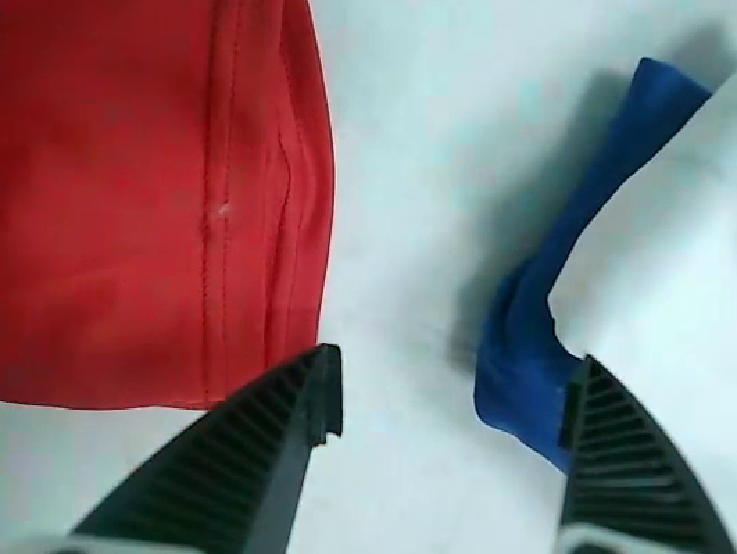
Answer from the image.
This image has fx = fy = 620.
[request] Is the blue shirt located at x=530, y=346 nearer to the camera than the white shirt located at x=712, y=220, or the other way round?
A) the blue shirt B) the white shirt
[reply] B)
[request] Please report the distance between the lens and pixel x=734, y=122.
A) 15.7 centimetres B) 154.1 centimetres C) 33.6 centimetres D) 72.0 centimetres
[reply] A)
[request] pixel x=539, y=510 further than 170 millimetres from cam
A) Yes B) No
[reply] A)
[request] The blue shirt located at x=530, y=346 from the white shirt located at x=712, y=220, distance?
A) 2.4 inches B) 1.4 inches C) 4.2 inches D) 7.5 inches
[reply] A)
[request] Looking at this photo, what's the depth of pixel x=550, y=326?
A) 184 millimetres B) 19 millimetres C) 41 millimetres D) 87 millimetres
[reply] A)
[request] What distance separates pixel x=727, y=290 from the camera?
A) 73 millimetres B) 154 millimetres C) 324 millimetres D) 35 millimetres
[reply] B)
